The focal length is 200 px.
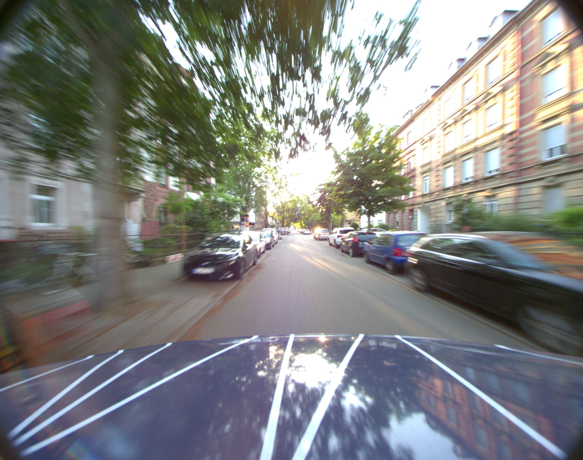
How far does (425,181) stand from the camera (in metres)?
24.2

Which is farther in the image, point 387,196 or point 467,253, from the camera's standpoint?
point 387,196

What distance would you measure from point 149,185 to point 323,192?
79.0ft

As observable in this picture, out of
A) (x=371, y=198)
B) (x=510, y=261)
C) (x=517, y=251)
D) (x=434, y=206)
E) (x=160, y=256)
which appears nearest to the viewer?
(x=517, y=251)

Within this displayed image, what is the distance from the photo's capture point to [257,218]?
63976 mm

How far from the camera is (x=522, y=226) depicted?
27.9ft

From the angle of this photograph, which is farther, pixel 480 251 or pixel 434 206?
pixel 434 206

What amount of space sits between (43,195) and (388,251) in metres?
15.7

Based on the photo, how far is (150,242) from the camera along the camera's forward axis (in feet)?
29.0

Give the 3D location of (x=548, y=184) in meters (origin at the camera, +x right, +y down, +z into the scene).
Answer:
(15.34, -2.87, 12.27)

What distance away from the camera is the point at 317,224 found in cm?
7003

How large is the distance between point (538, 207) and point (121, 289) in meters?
20.9

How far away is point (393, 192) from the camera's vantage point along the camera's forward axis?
1285 centimetres

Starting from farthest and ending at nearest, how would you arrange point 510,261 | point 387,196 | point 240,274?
1. point 387,196
2. point 240,274
3. point 510,261

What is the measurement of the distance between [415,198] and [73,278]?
30.1 metres

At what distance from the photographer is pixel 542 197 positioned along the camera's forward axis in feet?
42.0

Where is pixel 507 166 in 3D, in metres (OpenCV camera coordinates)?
(15.36, -4.74, 14.67)

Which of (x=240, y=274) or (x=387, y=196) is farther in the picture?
(x=387, y=196)

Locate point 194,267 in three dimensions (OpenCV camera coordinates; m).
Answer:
(-2.69, 0.96, 5.60)

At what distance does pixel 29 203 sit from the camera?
29.0 feet

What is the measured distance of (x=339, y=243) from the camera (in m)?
15.7

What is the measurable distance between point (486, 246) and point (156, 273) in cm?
947

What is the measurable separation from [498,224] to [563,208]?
4923 mm
